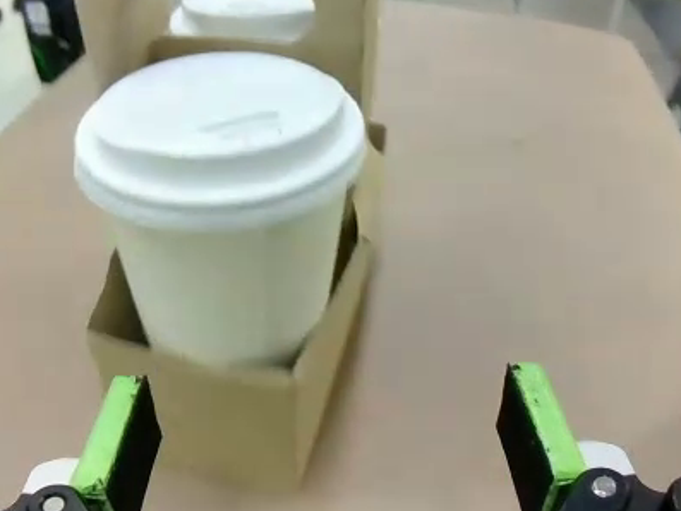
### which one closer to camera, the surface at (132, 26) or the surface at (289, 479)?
the surface at (132, 26)

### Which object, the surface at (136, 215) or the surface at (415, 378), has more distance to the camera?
the surface at (415, 378)

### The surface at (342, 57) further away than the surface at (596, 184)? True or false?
false

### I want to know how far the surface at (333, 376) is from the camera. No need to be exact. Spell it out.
two hundred eighty-five millimetres

